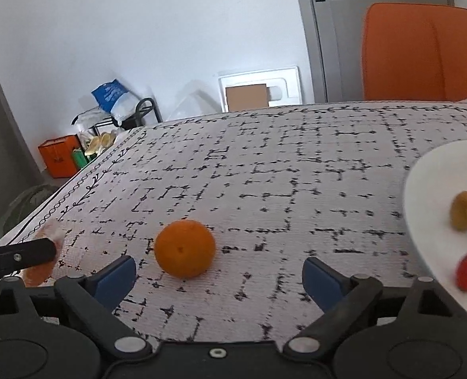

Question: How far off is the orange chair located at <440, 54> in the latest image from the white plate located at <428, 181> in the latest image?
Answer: 59.6 centimeters

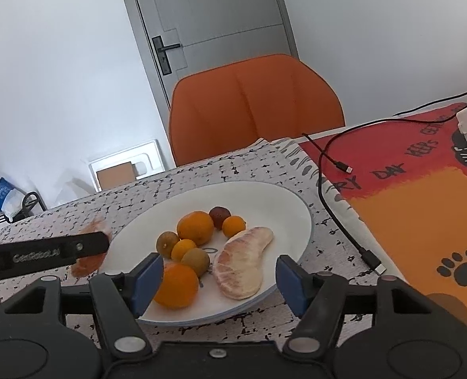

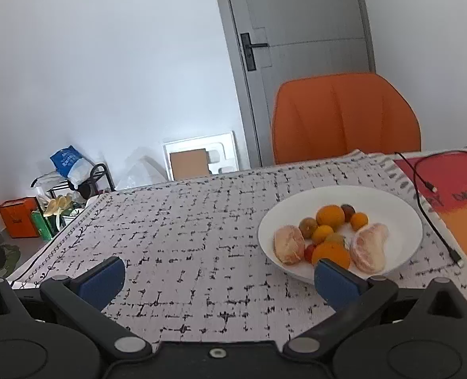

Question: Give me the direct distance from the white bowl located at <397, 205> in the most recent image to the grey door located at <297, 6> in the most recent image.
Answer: 160.1 centimeters

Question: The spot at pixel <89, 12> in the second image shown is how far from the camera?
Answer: 136.9 centimeters

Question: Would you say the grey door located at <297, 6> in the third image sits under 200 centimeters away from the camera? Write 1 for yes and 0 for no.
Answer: 1

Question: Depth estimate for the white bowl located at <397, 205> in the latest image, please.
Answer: 36.1 centimeters

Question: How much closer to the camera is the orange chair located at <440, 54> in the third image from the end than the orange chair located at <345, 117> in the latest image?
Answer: 32.6 centimeters

